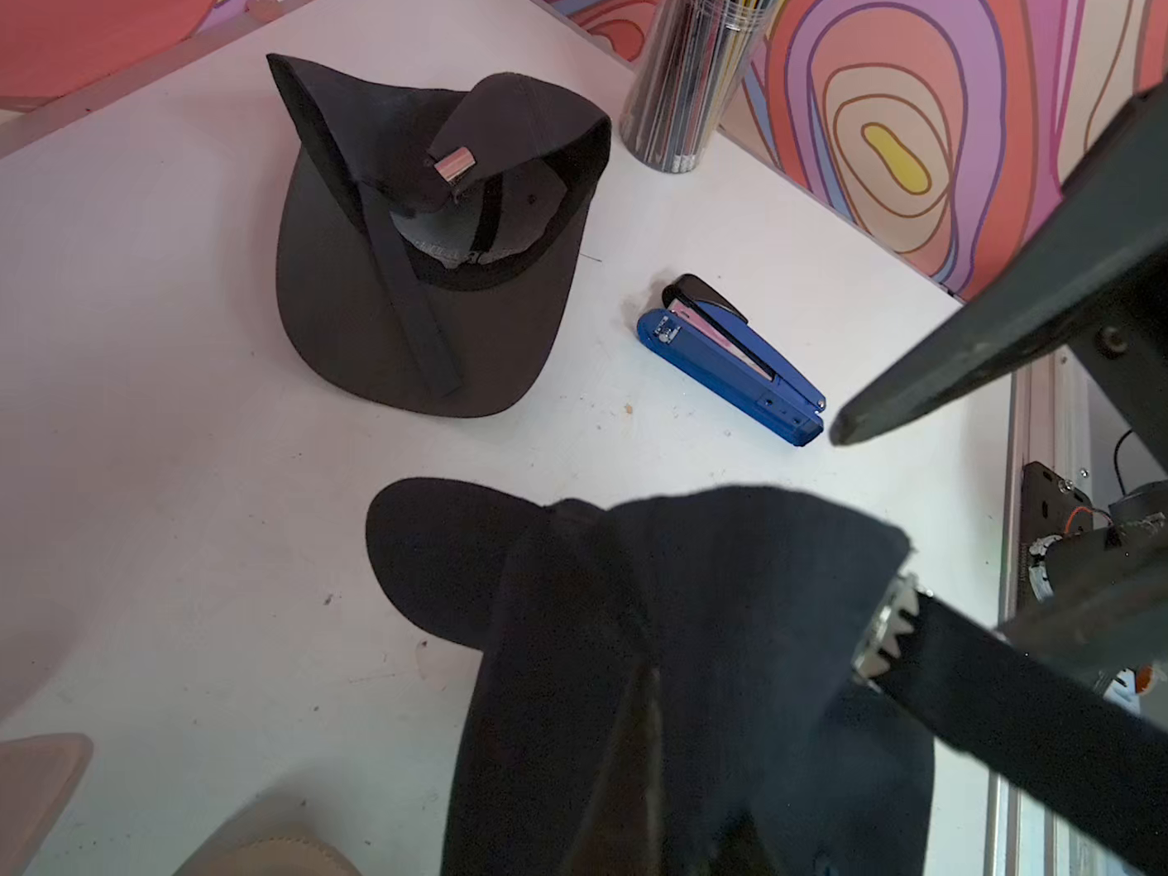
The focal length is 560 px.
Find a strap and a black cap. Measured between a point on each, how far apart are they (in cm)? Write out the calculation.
Strap: at (424, 340), depth ≈ 33.9 cm
Black cap: at (370, 229), depth ≈ 33.7 cm
Difference across the image ≈ 7.1 cm
Depth difference = 33.9 - 33.7 = 0.2 cm
Straight-line distance = √(difference across the image² + depth difference²) = √(7.1² + 0.2²) = 7.1 cm
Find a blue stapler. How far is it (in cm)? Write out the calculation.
Position in the image: (700, 336)
Edges: (716, 392), (760, 337)
Size in the image = √((760 - 716)² + (392 - 337)²) = 70 px
Actual size ≈ 5.1 cm
Distance from the camera = focal length · actual size / size in the image = 560 · 5.1 / 70 = 40.8 cm
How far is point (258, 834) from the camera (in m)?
0.238
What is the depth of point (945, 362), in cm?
10.3
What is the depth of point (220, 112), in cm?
38.3
